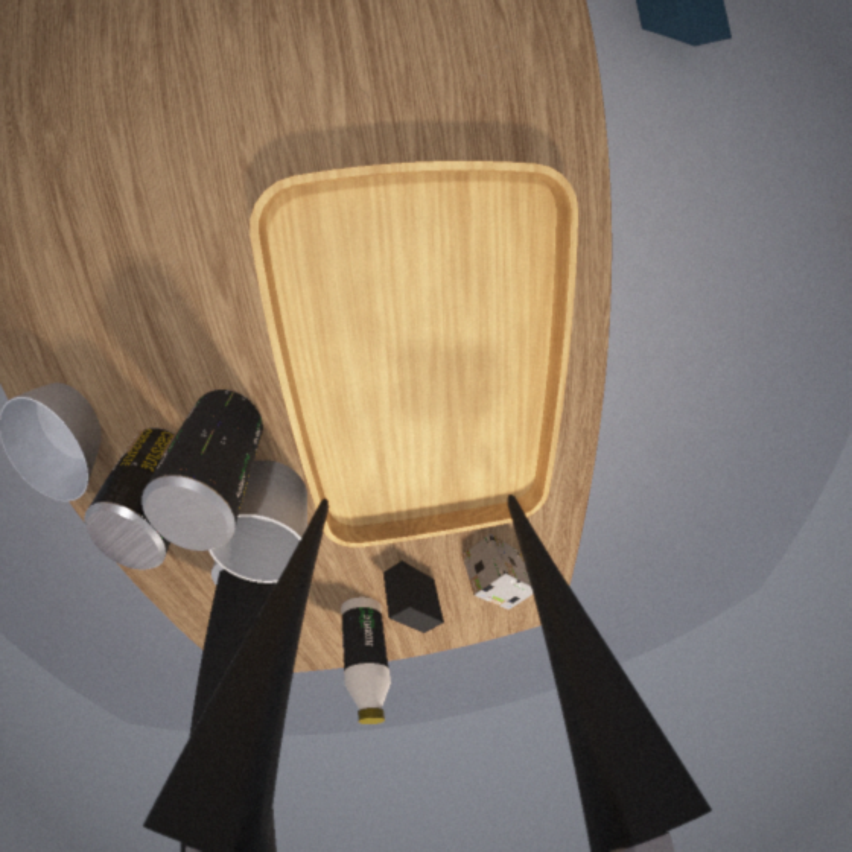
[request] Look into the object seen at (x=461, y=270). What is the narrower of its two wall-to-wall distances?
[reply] 21.3 centimeters
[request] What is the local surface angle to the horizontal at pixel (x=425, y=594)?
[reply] 90°
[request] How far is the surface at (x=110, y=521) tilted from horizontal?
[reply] 0°
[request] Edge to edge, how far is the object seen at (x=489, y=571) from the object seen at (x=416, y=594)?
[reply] 5.2 centimeters
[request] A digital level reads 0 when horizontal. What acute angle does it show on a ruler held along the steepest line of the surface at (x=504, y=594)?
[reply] 0°
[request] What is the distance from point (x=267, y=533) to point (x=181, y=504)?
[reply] 16.8 centimeters
